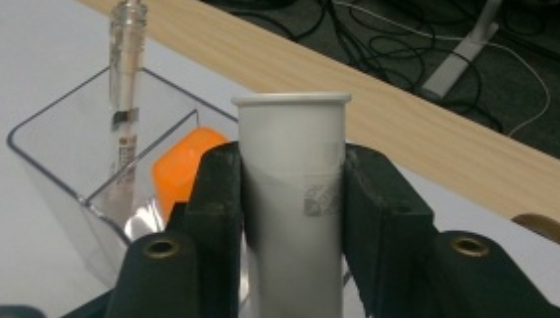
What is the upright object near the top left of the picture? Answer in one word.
Pen
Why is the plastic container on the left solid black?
The container on the left isn't black; it is clear and see-through.
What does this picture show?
A dark gripper holds a white cylinder above a table, with a clear container holding a pen and an orange object behind it, and cables on the floor beyond.
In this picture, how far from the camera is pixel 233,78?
It's about 14 inches away.
